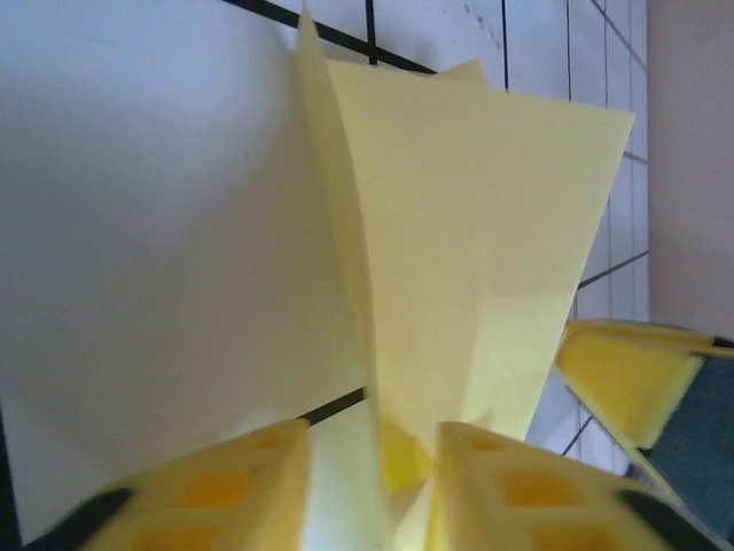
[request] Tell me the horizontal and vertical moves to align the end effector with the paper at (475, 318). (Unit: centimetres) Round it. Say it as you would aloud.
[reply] Right: three centimetres; up: zero centimetres
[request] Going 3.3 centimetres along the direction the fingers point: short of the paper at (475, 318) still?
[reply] Yes
